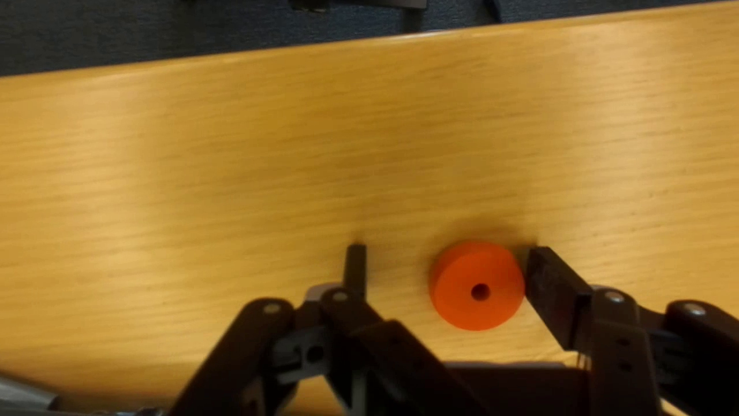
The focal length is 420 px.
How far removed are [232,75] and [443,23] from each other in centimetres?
107.2

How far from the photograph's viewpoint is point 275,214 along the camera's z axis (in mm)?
161

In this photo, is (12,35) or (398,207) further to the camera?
(12,35)

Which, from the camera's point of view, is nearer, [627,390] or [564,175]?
[627,390]

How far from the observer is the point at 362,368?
0.317ft

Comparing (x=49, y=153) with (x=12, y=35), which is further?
(x=12, y=35)

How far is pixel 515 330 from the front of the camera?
0.597ft

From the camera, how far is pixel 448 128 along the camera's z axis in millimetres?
153

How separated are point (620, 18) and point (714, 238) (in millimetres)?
97

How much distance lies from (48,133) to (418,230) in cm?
13.7

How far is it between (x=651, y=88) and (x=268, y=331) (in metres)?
0.15

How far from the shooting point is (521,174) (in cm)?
15.9

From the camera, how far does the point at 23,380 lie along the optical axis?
0.18 meters

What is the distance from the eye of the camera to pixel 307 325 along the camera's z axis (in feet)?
0.38

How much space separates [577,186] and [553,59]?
48 mm

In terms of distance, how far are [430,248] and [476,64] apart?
70mm

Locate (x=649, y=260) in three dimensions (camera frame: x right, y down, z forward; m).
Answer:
(0.114, 0.020, 0.173)

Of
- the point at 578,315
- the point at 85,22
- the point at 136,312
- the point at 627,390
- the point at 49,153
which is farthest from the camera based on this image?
the point at 85,22

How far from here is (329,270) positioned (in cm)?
16.9

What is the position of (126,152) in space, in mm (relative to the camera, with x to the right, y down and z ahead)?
(-88, -21, 152)

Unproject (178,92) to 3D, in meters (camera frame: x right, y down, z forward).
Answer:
(-0.067, -0.041, 0.146)

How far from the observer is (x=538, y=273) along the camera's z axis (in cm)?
15.3

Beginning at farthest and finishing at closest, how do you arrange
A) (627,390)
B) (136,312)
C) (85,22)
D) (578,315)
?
(85,22) → (136,312) → (578,315) → (627,390)
